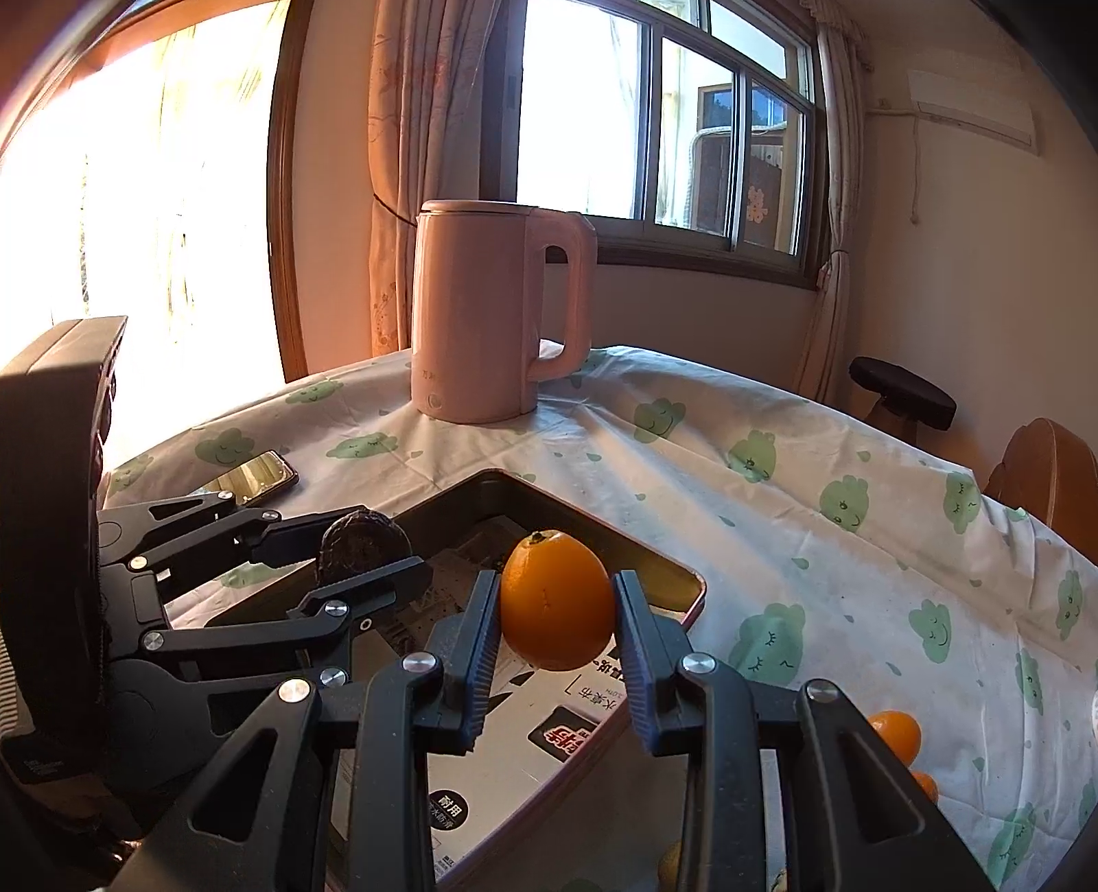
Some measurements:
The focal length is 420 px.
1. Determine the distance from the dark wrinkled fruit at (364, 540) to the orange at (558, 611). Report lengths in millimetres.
about 89 millimetres
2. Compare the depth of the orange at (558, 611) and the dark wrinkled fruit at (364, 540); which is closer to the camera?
the orange
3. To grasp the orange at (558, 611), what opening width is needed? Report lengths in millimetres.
about 30 millimetres
